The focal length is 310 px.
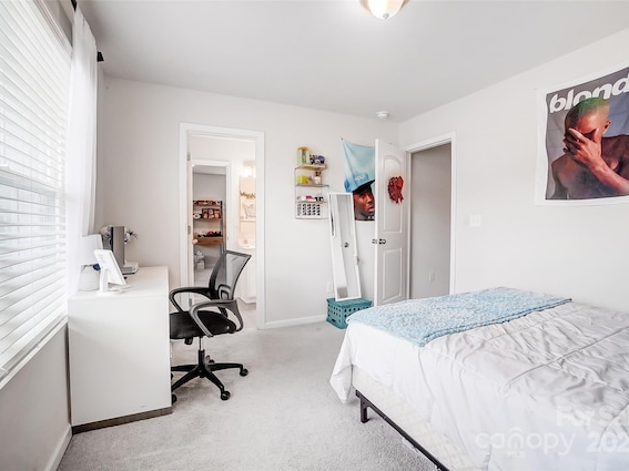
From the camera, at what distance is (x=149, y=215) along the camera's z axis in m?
2.97

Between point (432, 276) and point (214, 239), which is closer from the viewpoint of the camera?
point (432, 276)

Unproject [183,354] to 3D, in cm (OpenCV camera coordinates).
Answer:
(-117, 106, 280)

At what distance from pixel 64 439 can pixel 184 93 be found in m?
2.84

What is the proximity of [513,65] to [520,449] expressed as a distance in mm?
2801

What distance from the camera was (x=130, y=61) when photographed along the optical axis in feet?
8.29

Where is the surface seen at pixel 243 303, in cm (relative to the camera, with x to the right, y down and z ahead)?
(-102, 97, 448)

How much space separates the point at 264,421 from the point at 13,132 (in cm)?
190

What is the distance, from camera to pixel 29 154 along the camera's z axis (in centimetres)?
144

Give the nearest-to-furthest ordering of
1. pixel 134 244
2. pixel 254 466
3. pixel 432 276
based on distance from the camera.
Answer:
pixel 254 466 < pixel 134 244 < pixel 432 276

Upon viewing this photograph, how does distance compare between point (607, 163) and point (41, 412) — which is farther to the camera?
point (607, 163)

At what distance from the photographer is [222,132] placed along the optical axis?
3.20 m

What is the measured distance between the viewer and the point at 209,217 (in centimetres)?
714

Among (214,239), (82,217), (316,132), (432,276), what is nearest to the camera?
(82,217)

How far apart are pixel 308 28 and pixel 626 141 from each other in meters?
2.24

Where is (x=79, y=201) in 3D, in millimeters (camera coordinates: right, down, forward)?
(-1367, -200, 1822)

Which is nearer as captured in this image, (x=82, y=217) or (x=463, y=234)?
(x=82, y=217)

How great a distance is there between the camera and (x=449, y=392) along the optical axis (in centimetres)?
123

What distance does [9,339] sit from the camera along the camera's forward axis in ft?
3.97

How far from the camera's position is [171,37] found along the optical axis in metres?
2.19

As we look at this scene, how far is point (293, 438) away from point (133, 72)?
3.09m

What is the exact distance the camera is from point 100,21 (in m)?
2.02

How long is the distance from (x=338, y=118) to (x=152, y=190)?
2.24m
